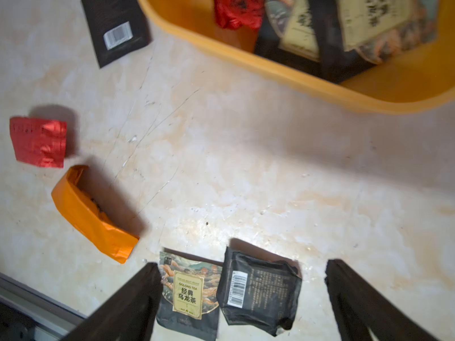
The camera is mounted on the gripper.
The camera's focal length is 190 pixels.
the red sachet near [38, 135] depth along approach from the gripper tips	0.161 m
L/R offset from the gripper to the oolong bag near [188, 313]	Left: 0.065 m
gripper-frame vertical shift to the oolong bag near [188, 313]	Down: 0.161 m
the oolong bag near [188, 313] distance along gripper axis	0.070 m
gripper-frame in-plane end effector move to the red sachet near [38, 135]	Left: 0.251 m; up: 0.017 m
